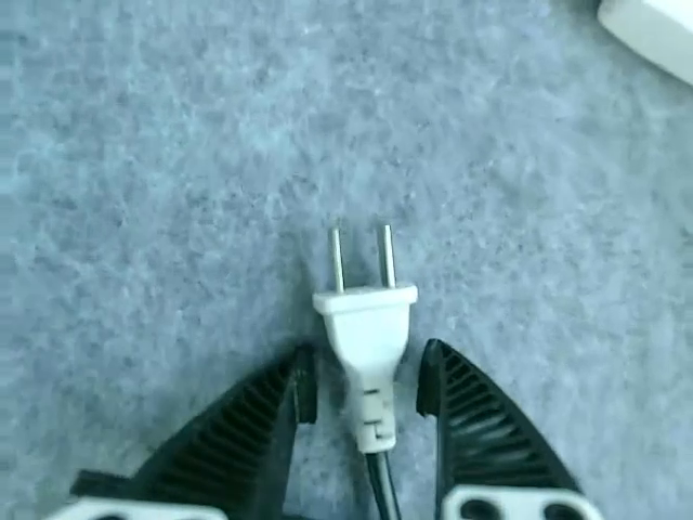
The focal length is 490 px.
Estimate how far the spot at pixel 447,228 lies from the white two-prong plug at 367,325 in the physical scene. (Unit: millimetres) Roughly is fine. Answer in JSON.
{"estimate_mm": 38}
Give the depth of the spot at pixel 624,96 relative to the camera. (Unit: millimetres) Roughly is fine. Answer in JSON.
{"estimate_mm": 143}
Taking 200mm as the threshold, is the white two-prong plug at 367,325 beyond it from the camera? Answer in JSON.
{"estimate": false}
